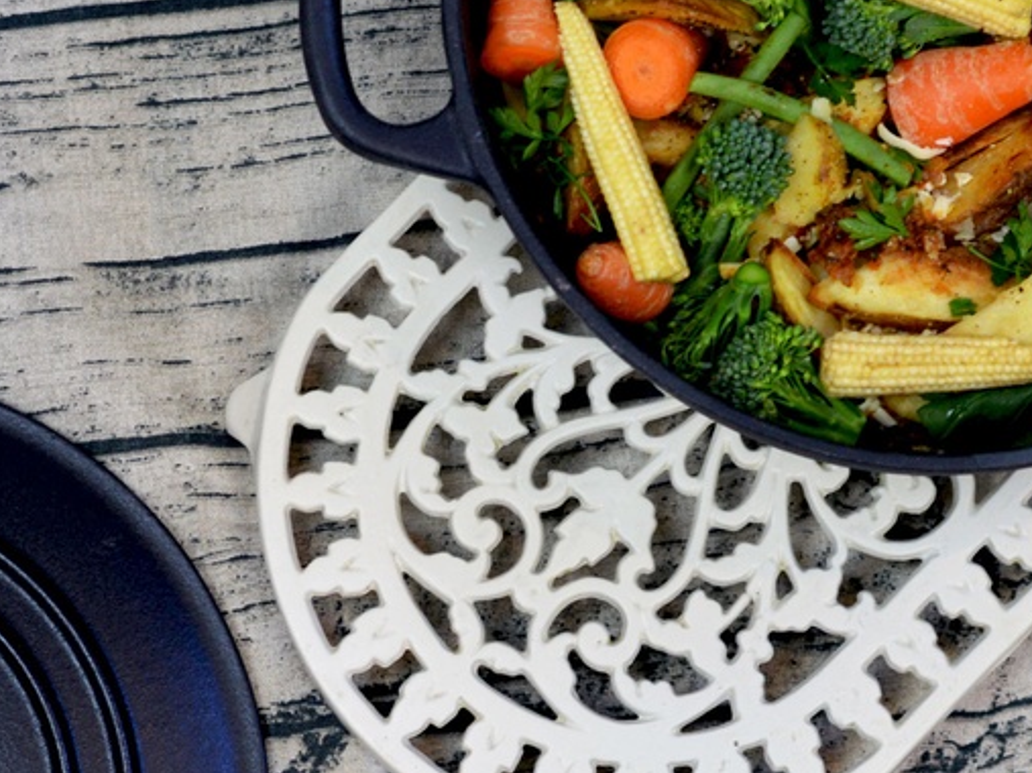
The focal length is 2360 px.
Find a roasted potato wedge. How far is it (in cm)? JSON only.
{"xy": [670, 3], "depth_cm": 57.4}
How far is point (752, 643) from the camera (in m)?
0.628
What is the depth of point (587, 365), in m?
0.643
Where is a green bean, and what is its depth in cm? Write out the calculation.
Position in the image: (796, 112)
Edge pixels: (697, 74), (914, 169)
Size in pixels = sqrt((914 - 697)^2 + (169 - 74)^2) = 237 px
Real size: about 5.8 cm
Distance = focal length * real size / size in pixels = 2360 * 5.8 / 237 = 57.8 cm
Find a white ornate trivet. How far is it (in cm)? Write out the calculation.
Position in the image: (627, 570)
Edge pixels: (228, 424), (994, 660)
Size in pixels = sqrt((994 - 228)^2 + (660 - 424)^2) = 802 px
Real size: about 21.5 cm
Distance = focal length * real size / size in pixels = 2360 * 21.5 / 802 = 63.3 cm
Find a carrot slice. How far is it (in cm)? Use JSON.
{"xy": [971, 88], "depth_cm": 57.4}
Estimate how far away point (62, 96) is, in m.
0.656
